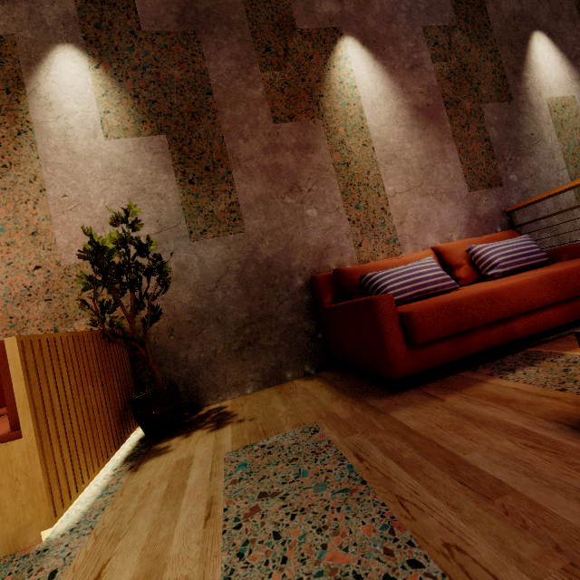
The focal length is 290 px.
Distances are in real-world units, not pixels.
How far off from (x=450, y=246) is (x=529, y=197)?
5.28 ft

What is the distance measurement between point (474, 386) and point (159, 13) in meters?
3.96

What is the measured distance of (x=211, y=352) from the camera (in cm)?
248

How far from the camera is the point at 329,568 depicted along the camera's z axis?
720 millimetres

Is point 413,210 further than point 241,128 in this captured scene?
Yes

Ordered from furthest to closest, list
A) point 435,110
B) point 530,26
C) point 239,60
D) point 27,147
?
point 530,26, point 435,110, point 239,60, point 27,147

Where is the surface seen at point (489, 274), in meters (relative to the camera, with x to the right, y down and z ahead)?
(1.65, -0.13, 2.40)

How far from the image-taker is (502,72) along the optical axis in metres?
3.50

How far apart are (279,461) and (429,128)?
3.55m

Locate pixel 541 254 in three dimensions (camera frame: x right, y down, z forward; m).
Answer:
(2.15, -0.31, 2.48)

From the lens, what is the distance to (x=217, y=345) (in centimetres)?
250

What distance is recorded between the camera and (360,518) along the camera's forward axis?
85 cm

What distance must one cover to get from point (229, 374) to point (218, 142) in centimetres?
211

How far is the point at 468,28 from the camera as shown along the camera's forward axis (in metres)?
3.46

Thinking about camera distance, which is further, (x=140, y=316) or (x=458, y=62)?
(x=458, y=62)

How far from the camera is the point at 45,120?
2.40 meters

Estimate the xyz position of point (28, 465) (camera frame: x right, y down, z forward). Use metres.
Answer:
(-1.02, 0.68, 1.13)

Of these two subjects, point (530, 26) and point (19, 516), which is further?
point (530, 26)

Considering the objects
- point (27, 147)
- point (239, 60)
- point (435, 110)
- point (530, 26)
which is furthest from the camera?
point (530, 26)

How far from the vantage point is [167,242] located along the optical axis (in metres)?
2.50

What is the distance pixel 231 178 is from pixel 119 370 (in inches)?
72.4

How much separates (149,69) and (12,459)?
10.0ft

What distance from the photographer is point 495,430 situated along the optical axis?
1.12m
